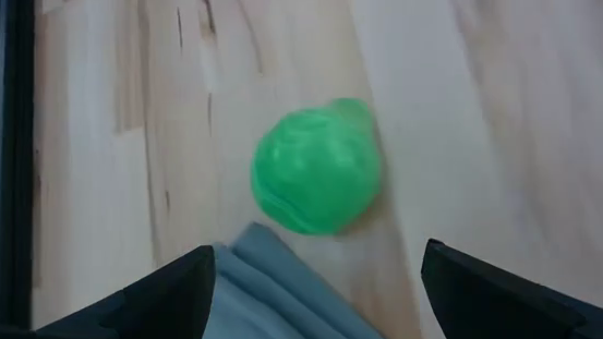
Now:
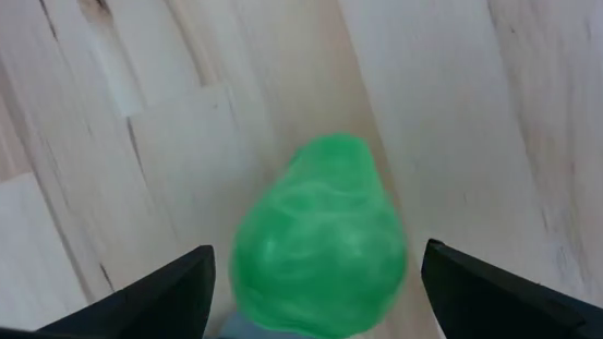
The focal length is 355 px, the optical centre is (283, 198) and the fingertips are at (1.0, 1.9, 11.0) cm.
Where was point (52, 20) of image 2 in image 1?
[182, 35]
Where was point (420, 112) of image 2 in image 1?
[404, 91]
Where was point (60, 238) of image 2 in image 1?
[147, 172]
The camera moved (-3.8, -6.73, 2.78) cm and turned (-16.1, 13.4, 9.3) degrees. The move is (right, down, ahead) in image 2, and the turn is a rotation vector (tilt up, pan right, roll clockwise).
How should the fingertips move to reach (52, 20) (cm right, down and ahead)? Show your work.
Match in image 1: (182, 35)
Lens distortion: small
Corrected for the turn = (182, 35) rotated by (16.1, -13.4, -9.3) degrees = (5, -106)
Parallax in y = -106 - 20 = -126 px
Pixels from centre = -106 - 198 = -304 px
Depth = (focal length * move down - pixels from centre * move ahead) / parallax = (355 * (-6.73) - (-304) * 2.78) / (-126) = (-2389.15 - (-845.12)) / (-126) = -1544.03 / (-126) = 12.3 cm
Right of the camera ≈ -8.2 cm
Down from the camera ≈ -6.3 cm
From the fingertips = (right, down, depth) - fingertips = (-8.2, -6.3, 12.3) - (1.0, 1.9, 11.0) = (-9.2, -8.2, 1.3) cm
Would closing now pinch that exact spot? no
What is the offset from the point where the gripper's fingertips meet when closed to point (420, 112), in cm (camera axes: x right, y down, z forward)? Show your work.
Match in image 1: (404, 91)
Lens distortion: small
Corrected for the turn = (404, 91) rotated by (16.1, -13.4, -9.3) degrees = (298, -37)
Parallax in y = -37 - 112 = -149 px
Pixels from centre = -37 - 198 = -235 px
Depth = (focal length * move down - pixels from centre * move ahead) / parallax = (355 * (-6.73) - (-235) * 2.78) / (-149) = (-2389.15 - (-653.3)) / (-149) = -1735.85 / (-149) = 11.6 cm
Right of the camera = (x - centre x) * depth / focal length = (420 - 283) * 11.6 / 355 = 4.5 cm
Down from the camera = (y - centre y) * depth / focal length = (112 - 198) * 11.6 / 355 = -2.8 cm
From the fingertips = (right, down, depth) - fingertips = (4.5, -2.8, 11.6) - (1.0, 1.9, 11.0) = (3.5, -4.7, 0.6) cm
Would closing now pinch that exact spot? no
